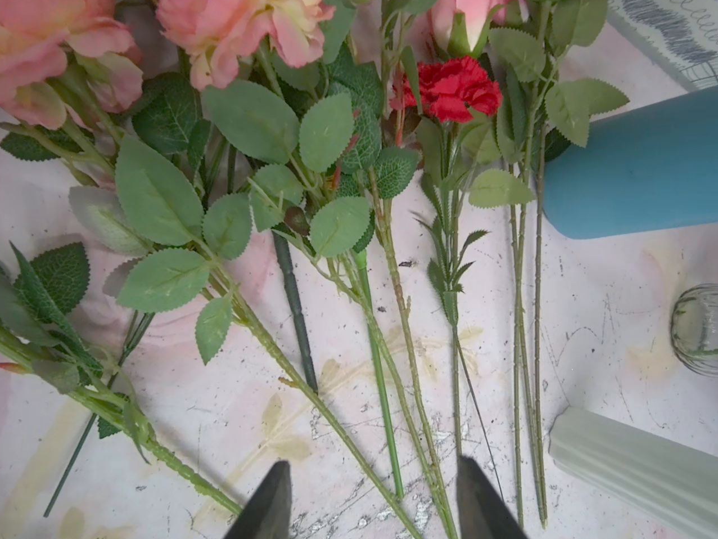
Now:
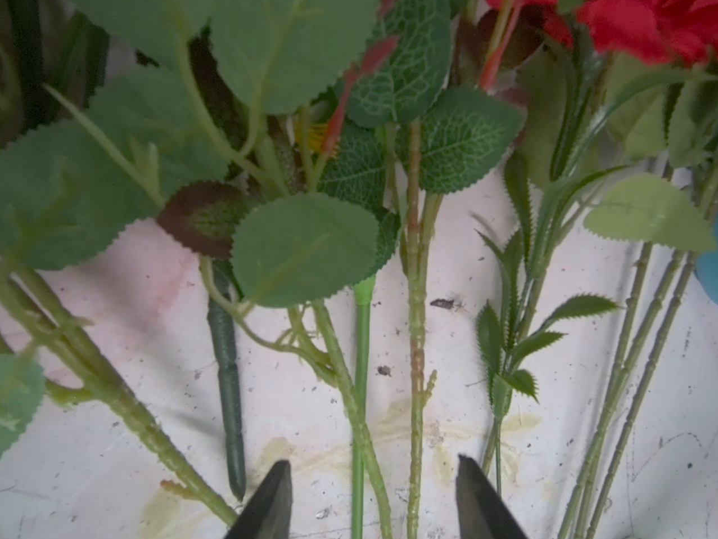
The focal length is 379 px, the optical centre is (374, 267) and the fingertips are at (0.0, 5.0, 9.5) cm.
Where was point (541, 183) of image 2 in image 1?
[438, 183]
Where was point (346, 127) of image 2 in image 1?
[341, 176]
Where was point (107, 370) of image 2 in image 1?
[250, 312]
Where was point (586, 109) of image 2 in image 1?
[450, 144]
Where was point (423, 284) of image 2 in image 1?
[392, 248]
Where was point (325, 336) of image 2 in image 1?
[350, 277]
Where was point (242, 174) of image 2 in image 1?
[303, 202]
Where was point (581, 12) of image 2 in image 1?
[430, 107]
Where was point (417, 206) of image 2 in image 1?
[380, 207]
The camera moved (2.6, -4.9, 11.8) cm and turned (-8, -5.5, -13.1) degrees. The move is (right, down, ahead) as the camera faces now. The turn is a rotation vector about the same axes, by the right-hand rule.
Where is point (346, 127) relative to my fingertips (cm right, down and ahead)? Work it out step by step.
Match in image 1: (341, 176)
Lens distortion: small
Corrected for the turn = (341, 176) rotated by (8, 5.5, 13.1) degrees = (405, 117)
Parallax in x = 405 - 346 = 59 px
Pixels from centre = 405 - 374 = 31 px
Depth = (focal length × move right - pixels from centre × move ahead) / parallax = (379 × 2.6 - 31 × 11.8) / 59 = (985.4 - 365.8) / 59 = 619.6 / 59 = 10.5 cm
Right of the camera ≈ -0.8 cm
Down from the camera ≈ -3.6 cm
Offset = (right, down, depth) - fingertips = (-0.8, -3.6, 10.5) - (0.0, 5.0, 9.5) = (-0.8, -8.6, 1.0) cm
Between the fingers? no
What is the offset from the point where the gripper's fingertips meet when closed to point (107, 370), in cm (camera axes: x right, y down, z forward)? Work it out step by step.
Match in image 1: (250, 312)
Lens distortion: small
Corrected for the turn = (250, 312) rotated by (8, 5.5, 13.1) degrees = (288, 234)
Parallax in x = 288 - 107 = 181 px
Pixels from centre = 288 - 374 = -86 px
Depth = (focal length × move right - pixels from centre × move ahead) / parallax = (379 × 2.6 - (-86) × 11.8) / 181 = (985.4 - (-1014.8)) / 181 = 2000.2 / 181 = 11.1 cm
Right of the camera ≈ -7.9 cm
Down from the camera ≈ 2.8 cm
Offset = (right, down, depth) - fingertips = (-7.9, 2.8, 11.1) - (0.0, 5.0, 9.5) = (-7.9, -2.2, 1.6) cm
Between the fingers? no
